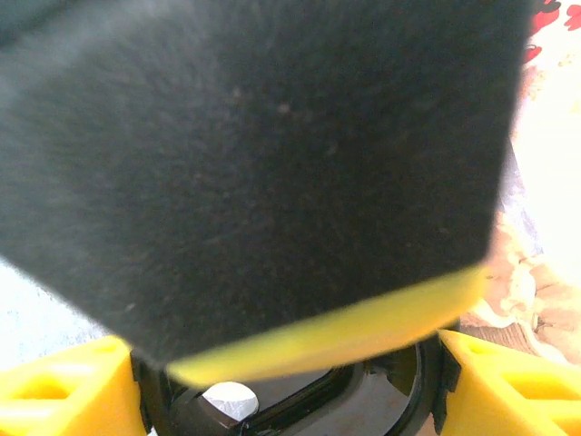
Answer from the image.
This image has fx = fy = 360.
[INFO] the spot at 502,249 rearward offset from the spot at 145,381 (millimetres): 266
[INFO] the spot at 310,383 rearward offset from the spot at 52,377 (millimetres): 22
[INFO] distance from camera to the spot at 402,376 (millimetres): 85
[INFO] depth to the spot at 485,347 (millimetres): 80
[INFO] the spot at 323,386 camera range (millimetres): 89
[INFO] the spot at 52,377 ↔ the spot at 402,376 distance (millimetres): 76
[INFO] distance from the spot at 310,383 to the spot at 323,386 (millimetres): 4
